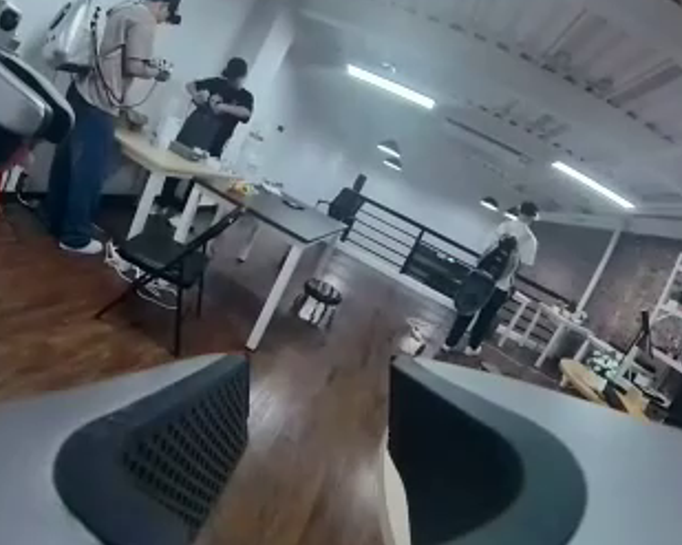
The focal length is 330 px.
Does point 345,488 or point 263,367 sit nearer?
point 345,488

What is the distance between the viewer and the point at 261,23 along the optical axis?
88.51 inches

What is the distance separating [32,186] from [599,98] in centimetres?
395.8

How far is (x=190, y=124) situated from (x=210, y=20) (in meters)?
0.829

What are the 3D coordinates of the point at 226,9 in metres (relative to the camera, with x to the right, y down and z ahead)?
(-0.867, -1.948, 1.920)

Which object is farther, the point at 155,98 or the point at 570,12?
the point at 155,98

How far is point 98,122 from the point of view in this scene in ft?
4.131

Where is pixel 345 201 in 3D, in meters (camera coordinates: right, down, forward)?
(0.057, -0.854, 3.958)

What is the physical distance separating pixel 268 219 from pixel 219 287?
0.732 meters

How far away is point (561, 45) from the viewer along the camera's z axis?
1.646 m

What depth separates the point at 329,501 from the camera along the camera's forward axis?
3.351 ft

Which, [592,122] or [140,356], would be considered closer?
[140,356]

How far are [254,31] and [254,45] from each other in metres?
0.124

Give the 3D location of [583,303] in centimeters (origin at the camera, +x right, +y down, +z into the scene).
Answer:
(306.7, 48.7, 375.4)

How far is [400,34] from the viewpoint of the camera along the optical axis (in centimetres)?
223.3

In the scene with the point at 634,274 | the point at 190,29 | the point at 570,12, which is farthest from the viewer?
the point at 634,274

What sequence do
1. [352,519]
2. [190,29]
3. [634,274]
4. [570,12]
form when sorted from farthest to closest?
[634,274]
[190,29]
[570,12]
[352,519]

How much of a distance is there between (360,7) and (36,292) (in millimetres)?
2956

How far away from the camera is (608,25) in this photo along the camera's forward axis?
4.056 ft

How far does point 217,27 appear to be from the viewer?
1.965m

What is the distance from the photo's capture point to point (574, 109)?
2063mm

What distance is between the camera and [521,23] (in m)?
1.648

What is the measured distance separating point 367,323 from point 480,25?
2392mm
